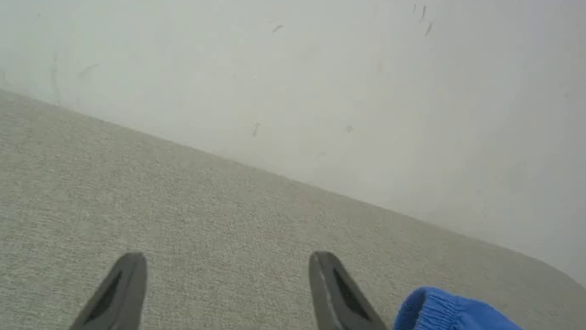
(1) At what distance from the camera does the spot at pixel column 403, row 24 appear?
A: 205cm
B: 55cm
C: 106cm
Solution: B
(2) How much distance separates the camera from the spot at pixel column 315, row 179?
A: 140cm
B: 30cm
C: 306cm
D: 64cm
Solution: D
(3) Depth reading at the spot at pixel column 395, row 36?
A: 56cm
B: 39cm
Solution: A
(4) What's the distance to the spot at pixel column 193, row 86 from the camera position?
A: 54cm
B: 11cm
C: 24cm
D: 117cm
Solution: A
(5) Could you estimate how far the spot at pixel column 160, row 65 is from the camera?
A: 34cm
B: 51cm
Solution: B
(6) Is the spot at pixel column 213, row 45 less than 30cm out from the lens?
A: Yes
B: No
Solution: B
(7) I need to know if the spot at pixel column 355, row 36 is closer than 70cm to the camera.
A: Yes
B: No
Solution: A
